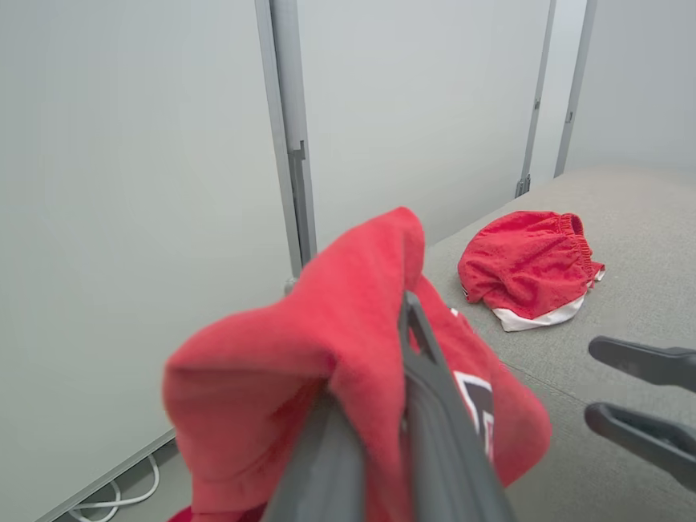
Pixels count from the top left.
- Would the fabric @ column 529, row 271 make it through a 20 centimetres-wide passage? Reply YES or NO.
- YES
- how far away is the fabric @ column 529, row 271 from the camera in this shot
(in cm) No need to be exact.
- The camera is 47 centimetres from the fabric @ column 529, row 271.
